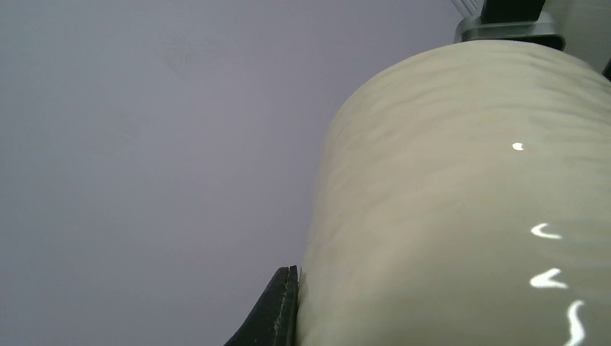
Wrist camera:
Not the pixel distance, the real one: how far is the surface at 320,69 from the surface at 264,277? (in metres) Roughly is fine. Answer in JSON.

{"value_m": 0.36}

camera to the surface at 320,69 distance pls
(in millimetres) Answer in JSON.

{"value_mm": 551}

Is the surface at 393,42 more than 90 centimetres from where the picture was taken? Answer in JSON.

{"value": false}

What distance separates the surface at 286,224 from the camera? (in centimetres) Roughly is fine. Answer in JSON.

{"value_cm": 51}

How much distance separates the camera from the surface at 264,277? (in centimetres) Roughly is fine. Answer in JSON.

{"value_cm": 49}

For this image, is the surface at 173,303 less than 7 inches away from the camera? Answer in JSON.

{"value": false}

